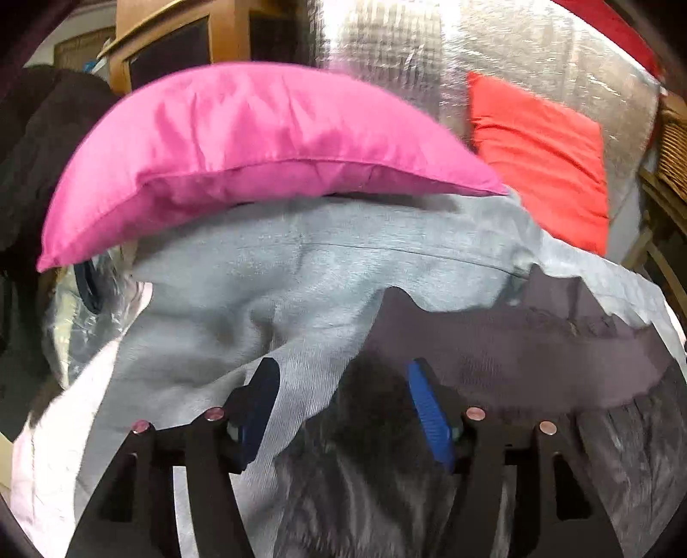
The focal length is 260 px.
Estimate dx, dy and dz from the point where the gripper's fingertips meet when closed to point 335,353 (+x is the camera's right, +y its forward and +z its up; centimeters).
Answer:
(-0.6, 8.4, -1.5)

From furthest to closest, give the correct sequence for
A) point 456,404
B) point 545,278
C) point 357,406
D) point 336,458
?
point 545,278, point 357,406, point 336,458, point 456,404

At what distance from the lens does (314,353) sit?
214 mm

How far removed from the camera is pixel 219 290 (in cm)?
25.0

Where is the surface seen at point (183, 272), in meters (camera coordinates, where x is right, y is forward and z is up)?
(-0.170, 0.244, 0.021)

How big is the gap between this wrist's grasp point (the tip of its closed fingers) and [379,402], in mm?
48

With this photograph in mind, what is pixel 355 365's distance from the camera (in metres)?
0.18

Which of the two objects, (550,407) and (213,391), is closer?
(550,407)

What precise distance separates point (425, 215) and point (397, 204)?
0.03 m

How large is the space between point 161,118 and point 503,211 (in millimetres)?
372

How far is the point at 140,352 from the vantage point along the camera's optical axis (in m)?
0.21

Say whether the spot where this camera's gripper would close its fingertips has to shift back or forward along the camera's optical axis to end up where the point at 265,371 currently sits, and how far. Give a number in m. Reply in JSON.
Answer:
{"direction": "back", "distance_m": 0.029}

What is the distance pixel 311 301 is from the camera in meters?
0.24

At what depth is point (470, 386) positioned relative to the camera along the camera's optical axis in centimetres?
15.8

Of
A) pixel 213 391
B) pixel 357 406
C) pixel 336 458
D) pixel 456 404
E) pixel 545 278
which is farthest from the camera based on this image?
pixel 545 278

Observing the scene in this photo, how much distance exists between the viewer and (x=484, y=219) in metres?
0.27

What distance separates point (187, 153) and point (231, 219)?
0.12 metres

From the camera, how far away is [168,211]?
0.16 metres

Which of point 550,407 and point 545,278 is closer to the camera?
point 550,407

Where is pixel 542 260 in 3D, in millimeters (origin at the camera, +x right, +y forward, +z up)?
(282, 295, 46)

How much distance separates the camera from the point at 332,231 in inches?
9.63

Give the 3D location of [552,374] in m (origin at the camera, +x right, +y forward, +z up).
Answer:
(0.168, 0.155, -0.066)

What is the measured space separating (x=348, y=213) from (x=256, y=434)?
0.691 feet

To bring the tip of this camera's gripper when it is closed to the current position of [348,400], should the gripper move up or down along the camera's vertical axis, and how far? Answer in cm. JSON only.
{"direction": "down", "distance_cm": 3.4}

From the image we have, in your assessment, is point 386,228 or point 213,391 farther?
point 386,228

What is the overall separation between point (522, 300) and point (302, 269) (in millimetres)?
218

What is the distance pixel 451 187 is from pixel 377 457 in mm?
204
